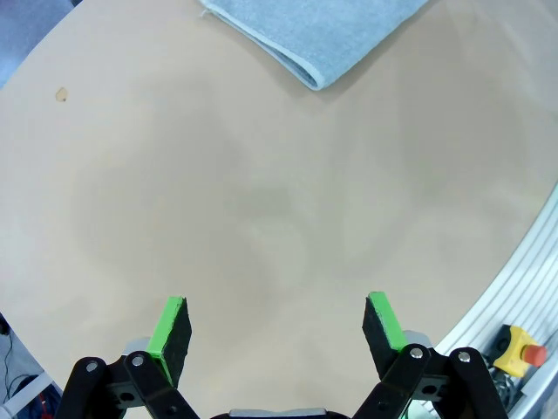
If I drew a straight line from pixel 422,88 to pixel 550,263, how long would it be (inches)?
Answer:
19.3 inches
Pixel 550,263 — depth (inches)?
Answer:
18.4 inches
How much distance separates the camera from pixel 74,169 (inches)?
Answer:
11.1 inches
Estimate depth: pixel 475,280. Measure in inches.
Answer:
12.2 inches
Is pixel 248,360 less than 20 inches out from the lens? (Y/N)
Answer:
Y
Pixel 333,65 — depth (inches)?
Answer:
11.7 inches
